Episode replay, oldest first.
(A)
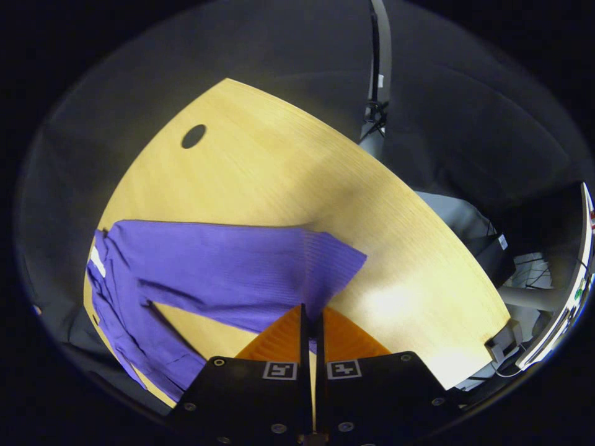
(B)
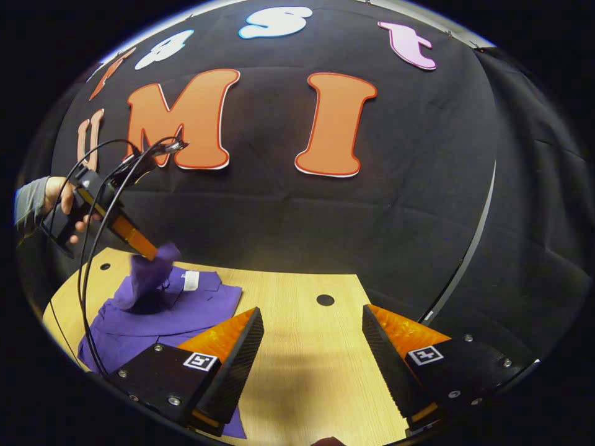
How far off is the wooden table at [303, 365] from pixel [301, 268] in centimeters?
38.0 cm.

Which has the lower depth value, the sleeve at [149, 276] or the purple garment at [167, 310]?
The sleeve.

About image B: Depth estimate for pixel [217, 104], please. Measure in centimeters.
34.8 cm.

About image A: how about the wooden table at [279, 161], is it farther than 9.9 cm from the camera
Yes.

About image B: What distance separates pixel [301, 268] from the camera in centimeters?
65.3 cm.

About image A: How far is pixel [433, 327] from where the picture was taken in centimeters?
13.7 cm.

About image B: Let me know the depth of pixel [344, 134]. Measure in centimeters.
40.6 cm.

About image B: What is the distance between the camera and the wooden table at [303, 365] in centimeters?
30.5 cm.

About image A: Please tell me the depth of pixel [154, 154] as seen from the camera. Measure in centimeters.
30.7 cm.

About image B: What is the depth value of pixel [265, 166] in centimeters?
44.7 cm.

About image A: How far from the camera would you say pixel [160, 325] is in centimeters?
21.4 cm.

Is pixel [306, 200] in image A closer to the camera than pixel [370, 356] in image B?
Yes.

